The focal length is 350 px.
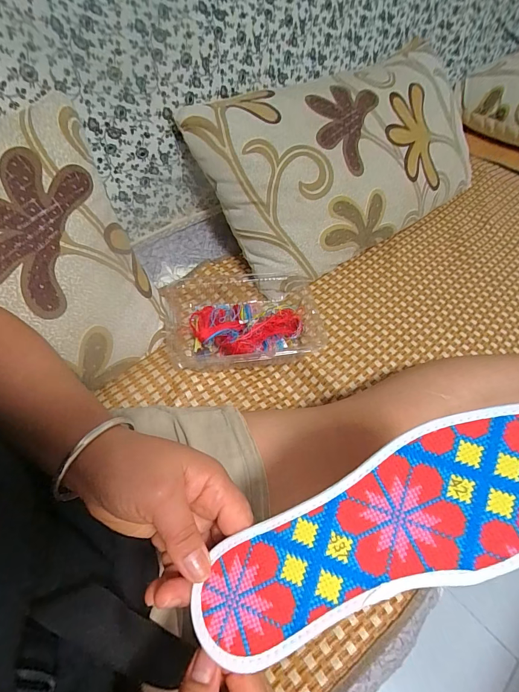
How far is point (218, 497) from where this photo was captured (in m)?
0.225

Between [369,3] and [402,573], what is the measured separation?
1.059 metres

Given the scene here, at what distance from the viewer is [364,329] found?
1.944ft

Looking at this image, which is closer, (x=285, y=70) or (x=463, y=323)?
(x=463, y=323)

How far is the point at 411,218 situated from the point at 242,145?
0.377m

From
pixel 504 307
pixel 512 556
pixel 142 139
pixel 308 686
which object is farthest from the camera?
pixel 504 307

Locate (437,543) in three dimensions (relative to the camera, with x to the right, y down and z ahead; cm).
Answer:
(10.3, 11.4, 20.2)

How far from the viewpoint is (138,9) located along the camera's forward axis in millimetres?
490

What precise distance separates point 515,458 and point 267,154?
20.99 inches

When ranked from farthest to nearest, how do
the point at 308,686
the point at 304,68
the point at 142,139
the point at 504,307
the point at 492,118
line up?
the point at 492,118 → the point at 304,68 → the point at 504,307 → the point at 142,139 → the point at 308,686

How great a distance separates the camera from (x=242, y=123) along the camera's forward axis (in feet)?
1.843

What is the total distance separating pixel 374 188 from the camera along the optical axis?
632 mm

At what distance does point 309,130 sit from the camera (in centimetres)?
58.3

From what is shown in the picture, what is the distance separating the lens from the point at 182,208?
65.1cm

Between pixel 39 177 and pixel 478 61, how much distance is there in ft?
4.370

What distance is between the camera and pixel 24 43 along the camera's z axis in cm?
42.4

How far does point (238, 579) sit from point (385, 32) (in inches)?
43.58

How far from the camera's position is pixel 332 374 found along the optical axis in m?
0.542

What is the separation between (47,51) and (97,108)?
76 millimetres

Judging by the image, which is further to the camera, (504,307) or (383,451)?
(504,307)

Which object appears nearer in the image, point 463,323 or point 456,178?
point 463,323

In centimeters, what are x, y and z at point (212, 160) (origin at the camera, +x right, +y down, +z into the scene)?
(-7.6, -29.7, 56.0)

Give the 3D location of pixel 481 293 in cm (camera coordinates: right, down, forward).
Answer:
(41.3, -9.7, 65.0)
